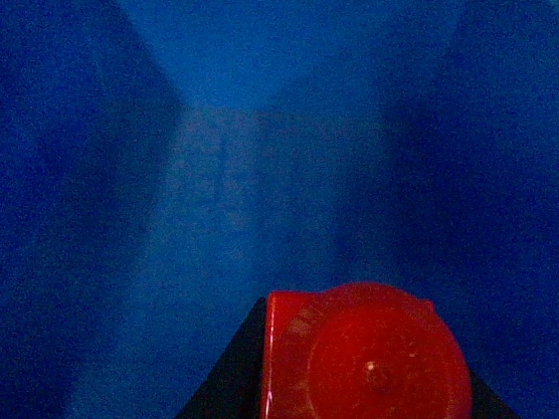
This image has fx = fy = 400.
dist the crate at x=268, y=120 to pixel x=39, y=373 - 0.282 m.
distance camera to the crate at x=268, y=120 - 0.405 m.
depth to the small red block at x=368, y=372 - 0.062 m.
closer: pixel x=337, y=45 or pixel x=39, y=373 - Pixel x=39, y=373.
